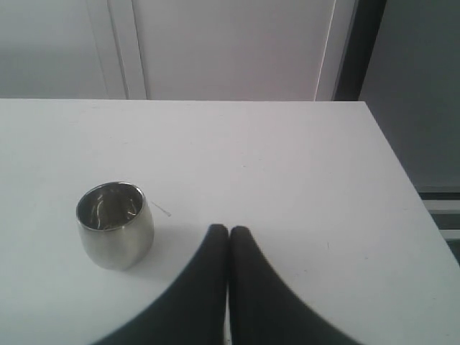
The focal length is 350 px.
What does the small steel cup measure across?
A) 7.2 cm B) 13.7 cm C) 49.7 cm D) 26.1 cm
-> A
